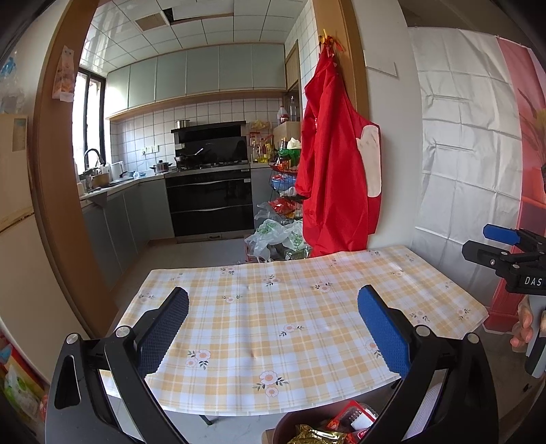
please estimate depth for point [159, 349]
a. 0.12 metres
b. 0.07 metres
b.

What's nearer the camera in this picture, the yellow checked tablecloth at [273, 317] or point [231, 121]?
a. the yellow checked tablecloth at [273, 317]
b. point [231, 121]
a.

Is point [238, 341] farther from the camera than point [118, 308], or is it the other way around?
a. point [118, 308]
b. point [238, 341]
a.

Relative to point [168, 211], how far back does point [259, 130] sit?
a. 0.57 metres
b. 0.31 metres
b.

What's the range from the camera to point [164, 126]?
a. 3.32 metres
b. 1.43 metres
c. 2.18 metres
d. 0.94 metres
c.

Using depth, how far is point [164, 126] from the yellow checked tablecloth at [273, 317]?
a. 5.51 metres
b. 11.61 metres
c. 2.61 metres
c.

